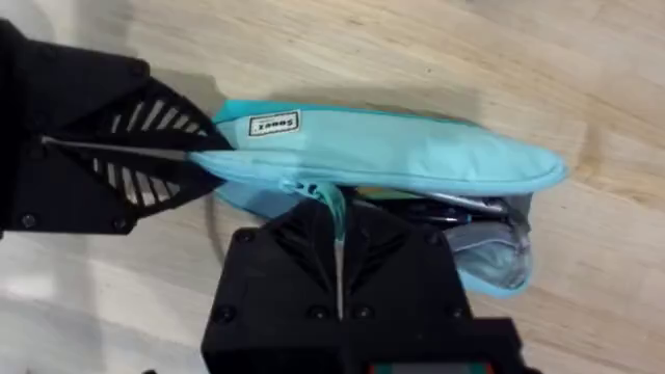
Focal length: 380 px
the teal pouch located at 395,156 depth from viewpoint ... 21.6 cm
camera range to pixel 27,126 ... 16.5 cm
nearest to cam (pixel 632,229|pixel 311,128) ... pixel 311,128
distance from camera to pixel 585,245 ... 30.8 cm
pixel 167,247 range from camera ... 29.6 cm
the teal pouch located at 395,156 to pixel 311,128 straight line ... 5.5 cm
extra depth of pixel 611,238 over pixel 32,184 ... 14.3 cm
